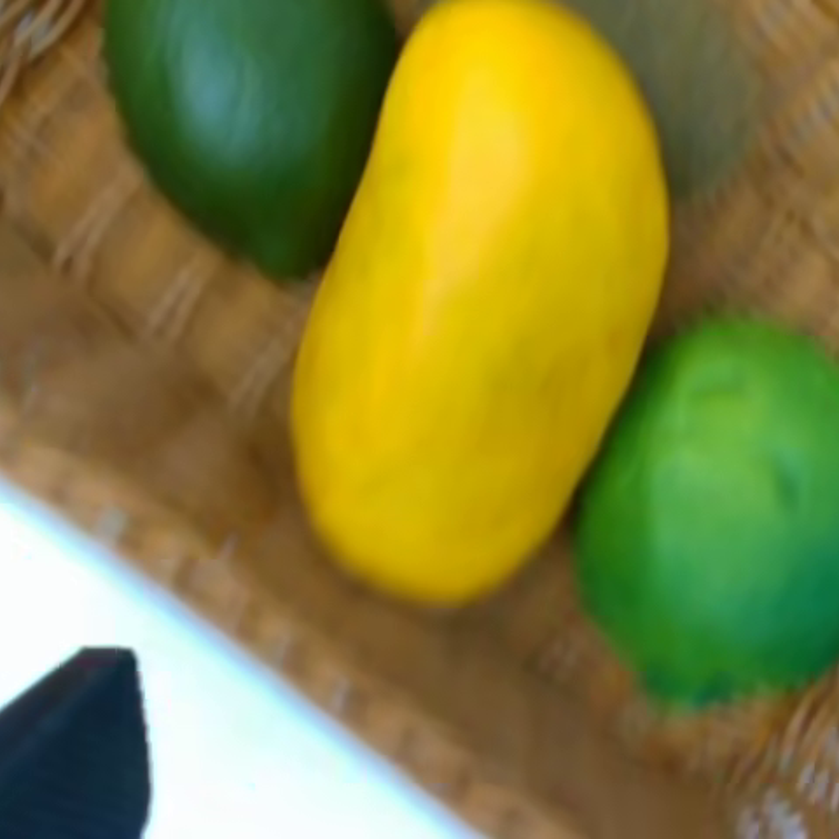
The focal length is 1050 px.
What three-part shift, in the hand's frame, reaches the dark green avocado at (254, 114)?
Head 4.5 cm left, 5.3 cm up and 10.3 cm forward.
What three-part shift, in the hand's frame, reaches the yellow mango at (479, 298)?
Head 0.4 cm left, 2.5 cm up and 8.0 cm forward.
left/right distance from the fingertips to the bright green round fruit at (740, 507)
Estimate: 4.7 cm right.
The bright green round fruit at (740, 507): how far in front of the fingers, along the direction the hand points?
Roughly 8.4 cm ahead of the tips.
